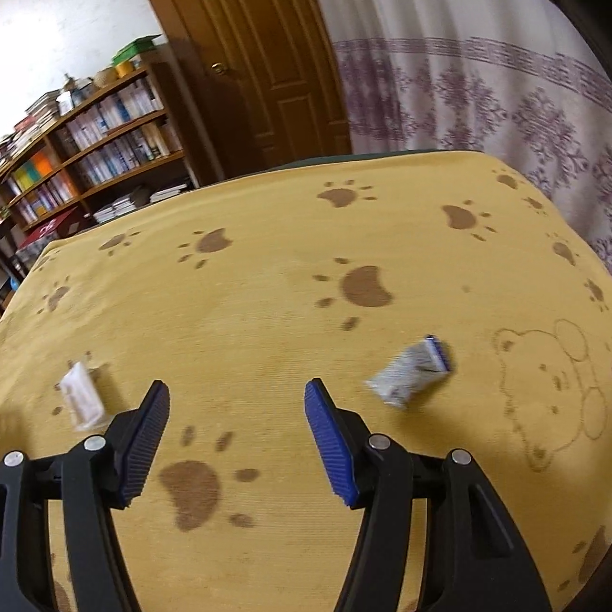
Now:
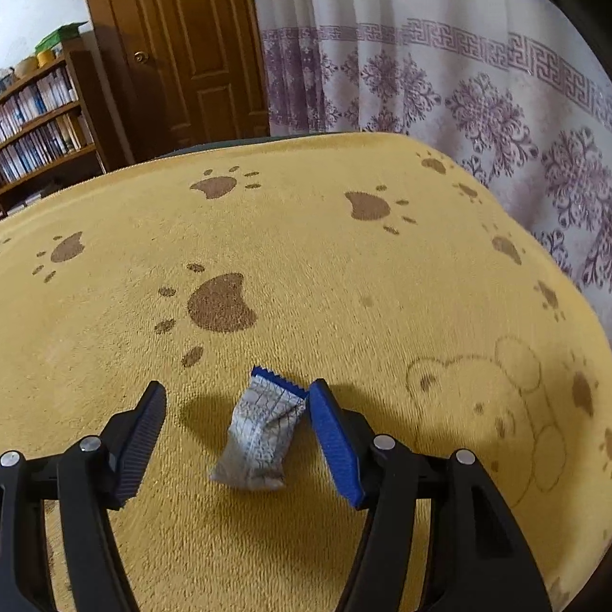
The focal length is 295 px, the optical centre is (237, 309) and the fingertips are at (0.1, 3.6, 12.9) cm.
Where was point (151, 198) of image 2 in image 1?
[284, 203]
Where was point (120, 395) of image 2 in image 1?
[295, 352]
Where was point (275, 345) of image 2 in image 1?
[409, 316]
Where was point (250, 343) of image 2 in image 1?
[391, 315]
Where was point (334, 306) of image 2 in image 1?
[444, 291]
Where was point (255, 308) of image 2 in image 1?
[391, 291]
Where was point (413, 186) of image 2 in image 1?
[492, 201]
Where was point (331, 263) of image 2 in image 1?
[438, 260]
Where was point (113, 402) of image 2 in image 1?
[289, 359]
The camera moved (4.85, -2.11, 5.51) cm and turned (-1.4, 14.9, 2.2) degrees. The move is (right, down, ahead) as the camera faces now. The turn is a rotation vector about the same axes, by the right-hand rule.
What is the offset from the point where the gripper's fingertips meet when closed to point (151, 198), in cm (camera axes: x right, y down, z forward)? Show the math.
Match in image 1: (284, 203)
Lens distortion: too large to triangulate
Estimated depth ≈ 26.1 cm
Right of the camera ≈ -8.2 cm
Down from the camera ≈ -10.7 cm
From the fingertips = (right, down, depth) − fingertips = (-8.2, -10.7, 26.1) − (0.1, 3.6, 12.9) = (-8.3, -14.3, 13.2) cm
Between the fingers? no
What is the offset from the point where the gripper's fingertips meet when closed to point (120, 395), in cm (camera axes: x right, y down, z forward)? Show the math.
Match in image 1: (295, 352)
Lens distortion: too large to triangulate
Estimated depth ≈ 13.9 cm
Right of the camera ≈ -6.0 cm
Down from the camera ≈ 4.4 cm
From the fingertips = (right, down, depth) − fingertips = (-6.0, 4.4, 13.9) − (0.1, 3.6, 12.9) = (-6.1, 0.8, 1.0) cm
Between the fingers? no
